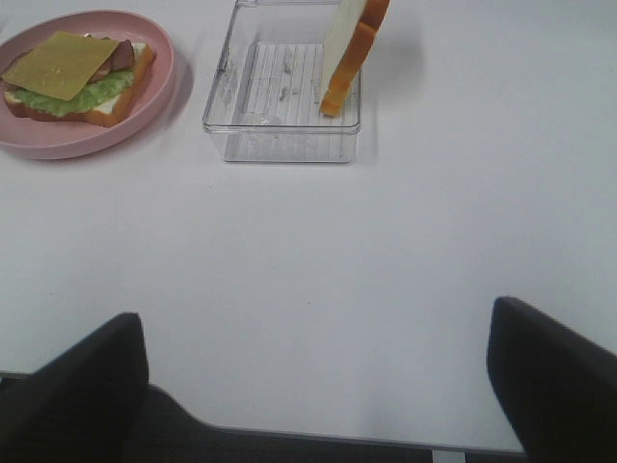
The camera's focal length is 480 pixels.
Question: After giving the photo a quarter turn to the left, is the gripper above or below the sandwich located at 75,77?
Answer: above

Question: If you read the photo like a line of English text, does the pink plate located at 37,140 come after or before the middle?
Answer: before

